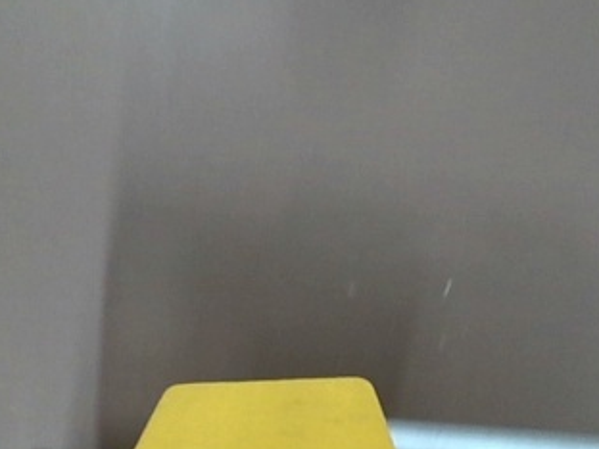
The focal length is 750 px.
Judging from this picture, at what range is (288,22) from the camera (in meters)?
0.386

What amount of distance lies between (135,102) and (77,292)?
0.342ft

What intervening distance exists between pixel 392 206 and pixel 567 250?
0.105 metres

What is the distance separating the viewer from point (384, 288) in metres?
0.411

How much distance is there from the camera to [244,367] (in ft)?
1.341

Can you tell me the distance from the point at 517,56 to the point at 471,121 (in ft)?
0.136

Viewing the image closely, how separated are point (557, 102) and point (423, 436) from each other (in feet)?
0.706

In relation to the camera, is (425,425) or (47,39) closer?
(47,39)

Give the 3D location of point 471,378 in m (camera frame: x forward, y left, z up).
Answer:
(0.423, -0.100, -0.090)

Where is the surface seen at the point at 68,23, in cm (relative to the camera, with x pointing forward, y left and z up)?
(37.8, 11.4, 9.8)

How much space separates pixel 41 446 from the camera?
40.3 centimetres

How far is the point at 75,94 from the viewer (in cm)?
38.3

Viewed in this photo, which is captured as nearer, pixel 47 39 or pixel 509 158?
pixel 47 39

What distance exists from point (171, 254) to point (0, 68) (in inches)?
4.89

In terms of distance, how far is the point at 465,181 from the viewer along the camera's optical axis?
40.6 centimetres

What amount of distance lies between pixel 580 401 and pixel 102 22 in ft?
1.114

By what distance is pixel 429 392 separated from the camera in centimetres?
42.2

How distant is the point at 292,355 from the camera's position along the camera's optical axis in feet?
1.346

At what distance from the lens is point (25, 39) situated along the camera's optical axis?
1.237 ft

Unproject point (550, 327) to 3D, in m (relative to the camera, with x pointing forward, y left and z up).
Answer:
(0.423, -0.145, -0.060)

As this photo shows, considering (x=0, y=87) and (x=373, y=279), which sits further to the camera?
(x=373, y=279)
